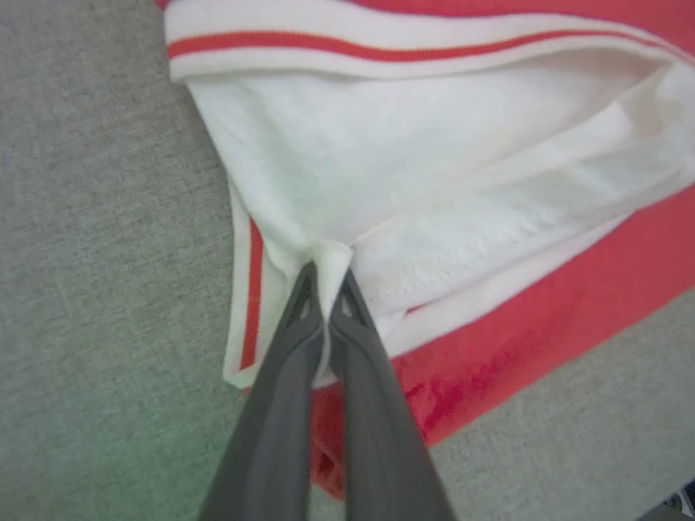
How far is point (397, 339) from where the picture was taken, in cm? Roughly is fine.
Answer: 10 cm.
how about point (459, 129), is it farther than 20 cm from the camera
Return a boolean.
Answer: False
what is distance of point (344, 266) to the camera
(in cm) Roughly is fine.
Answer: 9 cm.
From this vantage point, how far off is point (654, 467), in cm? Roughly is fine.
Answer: 12 cm.
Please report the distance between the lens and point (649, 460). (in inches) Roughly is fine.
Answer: 5 in.
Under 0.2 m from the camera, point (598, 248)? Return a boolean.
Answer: True
